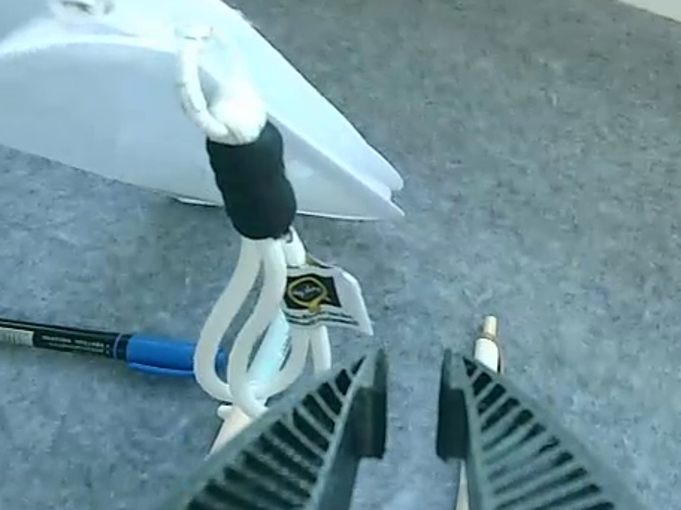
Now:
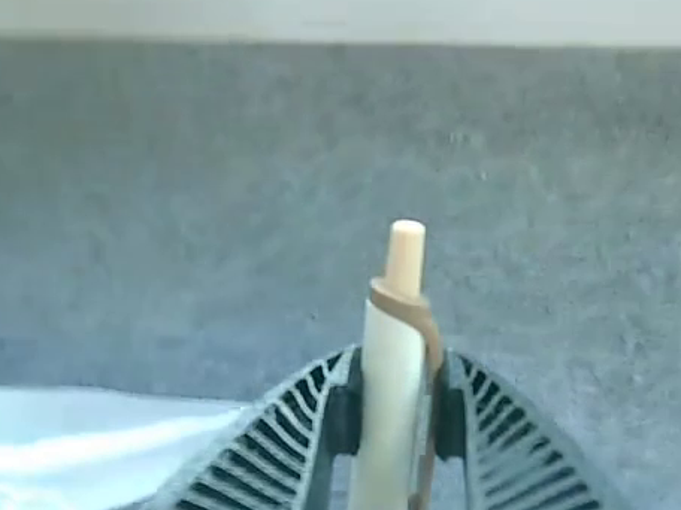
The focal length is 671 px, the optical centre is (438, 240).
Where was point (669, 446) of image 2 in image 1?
[657, 379]
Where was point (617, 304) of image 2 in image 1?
[645, 248]
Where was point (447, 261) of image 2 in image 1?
[496, 161]
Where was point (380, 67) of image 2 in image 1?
out of view
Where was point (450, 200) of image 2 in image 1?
[514, 110]
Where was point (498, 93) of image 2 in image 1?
[587, 33]
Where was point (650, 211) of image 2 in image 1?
out of view
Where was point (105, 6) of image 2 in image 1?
out of view
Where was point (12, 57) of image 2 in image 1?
out of view
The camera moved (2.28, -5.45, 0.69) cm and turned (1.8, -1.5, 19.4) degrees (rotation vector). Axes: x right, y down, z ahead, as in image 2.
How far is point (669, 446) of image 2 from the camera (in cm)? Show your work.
Same point in image 1: (657, 379)
Lens distortion: small
With the camera's turn undone = (657, 379) rotated by (-1.8, 1.5, -19.4) degrees = (715, 317)
Shift in y = 317 - 446 = -129 px
Pixels from centre = 317 - 240 = 77 px
Depth = (focal length · move down - pixels from centre · move ahead) / shift = (671 · (-5.45) - 77 · 0.69) / (-129) = (-3656.95 - 53.13) / (-129) = -3710.08 / (-129) = 28.8 cm
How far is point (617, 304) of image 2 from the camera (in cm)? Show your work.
Same point in image 1: (645, 248)
Lens distortion: small
With the camera's turn undone = (645, 248) rotated by (-1.8, 1.5, -19.4) degrees = (658, 196)
Shift in y = 196 - 304 = -108 px
Pixels from centre = 196 - 240 = -44 px
Depth = (focal length · move down - pixels from centre · move ahead) / shift = (671 · (-5.45) - (-44) · 0.69) / (-108) = (-3656.95 - (-30.36)) / (-108) = -3626.59 / (-108) = 33.6 cm
